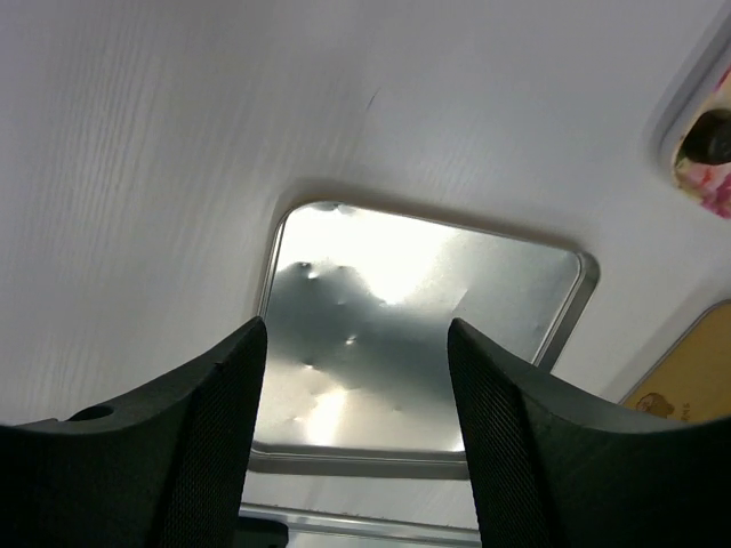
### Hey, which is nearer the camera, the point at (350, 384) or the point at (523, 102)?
the point at (523, 102)

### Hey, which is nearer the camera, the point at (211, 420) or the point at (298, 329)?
the point at (211, 420)

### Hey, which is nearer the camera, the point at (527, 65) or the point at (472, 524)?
the point at (527, 65)

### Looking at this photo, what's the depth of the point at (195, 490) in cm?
~8.5 centimeters

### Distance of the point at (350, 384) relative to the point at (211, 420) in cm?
~18.4 centimeters

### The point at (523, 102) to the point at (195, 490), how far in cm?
~20.5 centimeters

